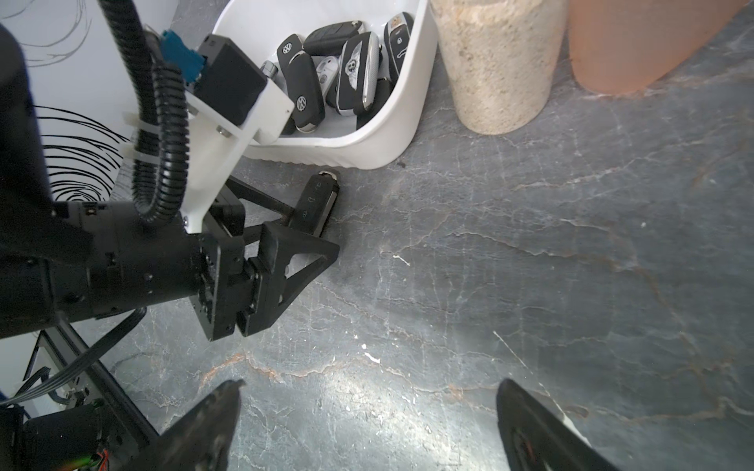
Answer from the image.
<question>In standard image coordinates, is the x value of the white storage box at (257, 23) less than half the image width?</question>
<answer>Yes</answer>
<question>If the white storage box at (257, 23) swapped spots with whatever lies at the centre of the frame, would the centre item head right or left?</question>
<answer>Left</answer>
